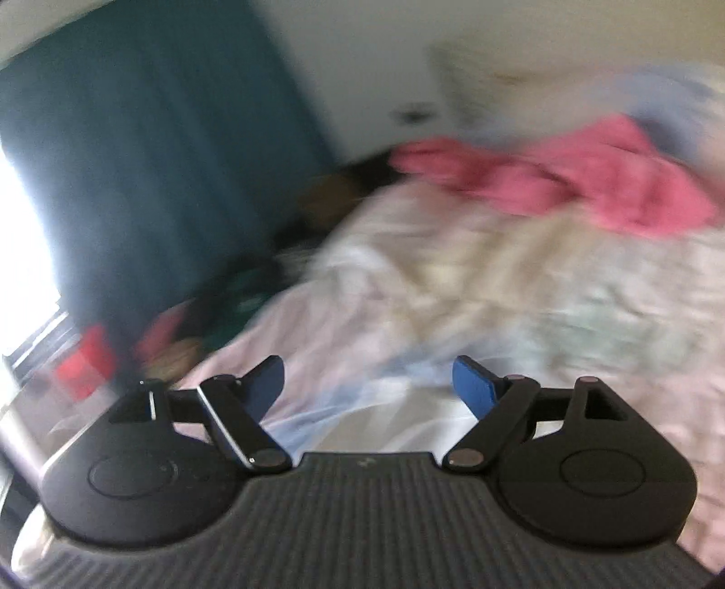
Of the two, the pink garment at (x=589, y=181) and the point at (x=275, y=295), the one nearest the camera is the pink garment at (x=589, y=181).
Along the camera's viewing axis, the point at (x=166, y=84) is 1.27 m out.
The estimated depth of the point at (x=293, y=22) from the camera is 1.40 m.
The Euclidean distance from the point at (x=275, y=295) to the pink garment at (x=589, y=181) measures 1.00 m.
The distance from the point at (x=179, y=316) to the point at (x=163, y=219) is 0.49 m.
